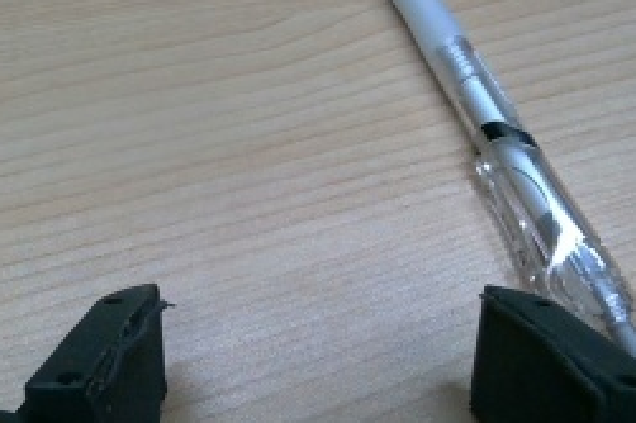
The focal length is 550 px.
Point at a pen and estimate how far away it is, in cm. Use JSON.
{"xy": [566, 267], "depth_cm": 11.8}
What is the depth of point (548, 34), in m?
0.166
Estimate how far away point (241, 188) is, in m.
0.136
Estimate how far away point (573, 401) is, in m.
0.069
